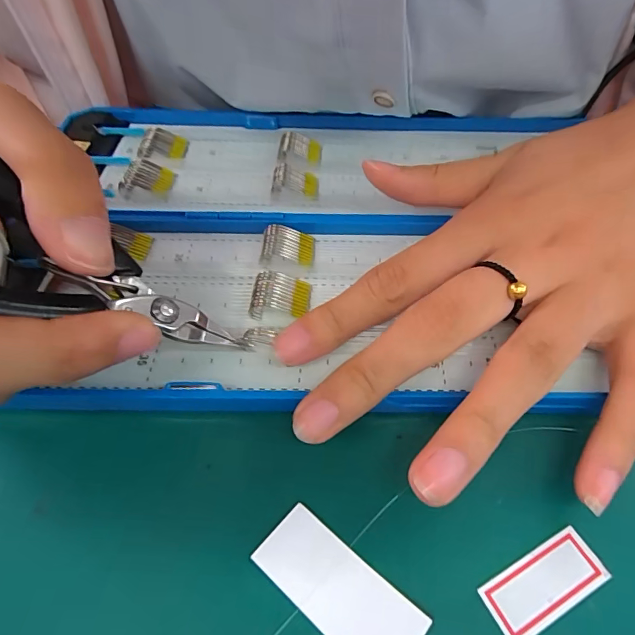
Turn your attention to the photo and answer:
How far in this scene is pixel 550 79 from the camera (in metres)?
0.22

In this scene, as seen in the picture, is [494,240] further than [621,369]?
Yes

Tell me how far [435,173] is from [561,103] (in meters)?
0.12

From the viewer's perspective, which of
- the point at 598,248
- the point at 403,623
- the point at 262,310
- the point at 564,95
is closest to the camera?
the point at 403,623

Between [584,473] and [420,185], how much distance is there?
0.12 m

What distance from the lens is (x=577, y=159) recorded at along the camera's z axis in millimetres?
156

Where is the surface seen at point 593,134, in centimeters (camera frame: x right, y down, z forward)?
(10.5, -6.9, 16.1)

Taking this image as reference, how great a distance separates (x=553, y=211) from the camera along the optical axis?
0.15m

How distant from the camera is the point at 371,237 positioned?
19.0 cm

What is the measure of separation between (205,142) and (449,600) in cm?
23.4

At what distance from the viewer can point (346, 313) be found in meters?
0.15

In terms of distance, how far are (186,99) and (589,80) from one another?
22.2 cm

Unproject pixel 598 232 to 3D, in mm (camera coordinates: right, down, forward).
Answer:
(95, -28, 142)

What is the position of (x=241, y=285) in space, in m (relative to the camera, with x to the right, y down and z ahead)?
(-0.029, -0.012, 0.180)

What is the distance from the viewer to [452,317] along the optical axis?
0.13m

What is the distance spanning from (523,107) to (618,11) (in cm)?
5.7

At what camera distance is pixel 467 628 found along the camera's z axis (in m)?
0.11

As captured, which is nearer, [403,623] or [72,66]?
[403,623]

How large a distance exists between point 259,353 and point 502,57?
0.600 ft

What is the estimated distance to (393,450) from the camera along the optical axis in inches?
5.40

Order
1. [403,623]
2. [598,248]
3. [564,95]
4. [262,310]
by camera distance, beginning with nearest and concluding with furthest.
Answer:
[403,623]
[598,248]
[262,310]
[564,95]

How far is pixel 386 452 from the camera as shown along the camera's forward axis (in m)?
0.14

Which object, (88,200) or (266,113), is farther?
(266,113)
